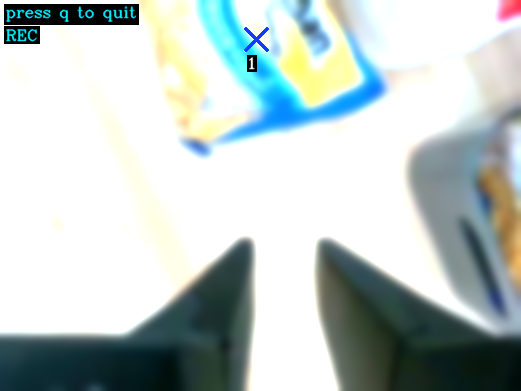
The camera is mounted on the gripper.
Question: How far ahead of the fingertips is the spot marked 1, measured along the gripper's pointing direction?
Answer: 10.8 cm in the pointing direction.

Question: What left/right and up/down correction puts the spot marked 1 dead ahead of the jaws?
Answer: Approximately 0.6 cm left and 5.6 cm up.

